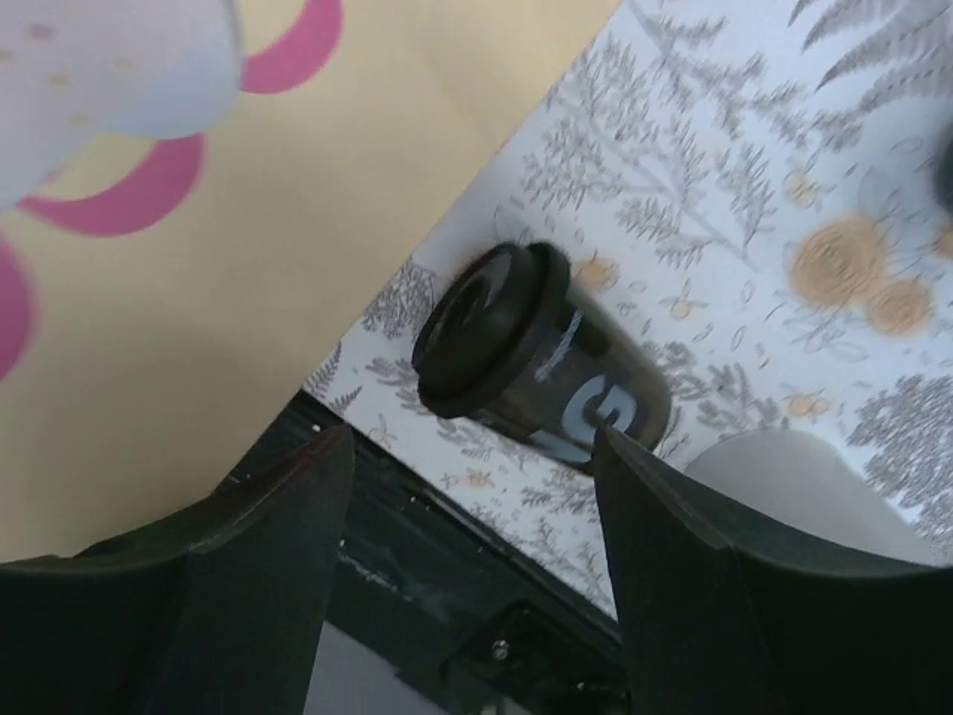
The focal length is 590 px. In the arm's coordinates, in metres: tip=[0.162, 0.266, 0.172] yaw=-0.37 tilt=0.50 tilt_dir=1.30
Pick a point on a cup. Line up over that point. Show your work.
Cup: pixel (517, 353)
Spot straight below the gripper: (486, 336)
Offset right in the image ~ 0.013 m
Offset up in the image ~ -0.005 m
Image right, in the arm's axes = (cos(yaw), sin(yaw)) = (cos(-0.37), sin(-0.37)) = (0.932, -0.362)
Image up, in the arm's axes = (-sin(yaw), cos(yaw)) = (0.362, 0.932)
Move = offset right * image right + offset up * image up = 0.013 * (0.932, -0.362) + (-0.005) * (0.362, 0.932) = (0.010, -0.009) m
Target = tip + move = (0.162, 0.266) + (0.010, -0.009) = (0.172, 0.257) m
Distance to move = sqrt(0.010**2 + (-0.009)**2) = 0.013 m
Lined up before moving (within 0.02 m)? 0.013 < 0.02, so yes
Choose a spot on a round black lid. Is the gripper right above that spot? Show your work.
Round black lid: pixel (481, 335)
Spot straight below the gripper: (486, 336)
Offset right in the image ~ -0.001 m
Offset up in the image ~ 0.001 m
Image right, in the arm's axes = (cos(yaw), sin(yaw)) = (cos(-0.37), sin(-0.37)) = (0.932, -0.362)
Image up, in the arm's axes = (-sin(yaw), cos(yaw)) = (0.362, 0.932)
Move = offset right * image right + offset up * image up = -0.001 * (0.932, -0.362) + 0.001 * (0.362, 0.932) = (-0.001, 0.001) m
Target = tip + move = (0.162, 0.266) + (-0.001, 0.001) = (0.161, 0.267) m
Distance to move = sqrt((-0.001)**2 + 0.001**2) = 0.001 m
Lined up (within 0.02 m)? 0.001 < 0.02, so yes
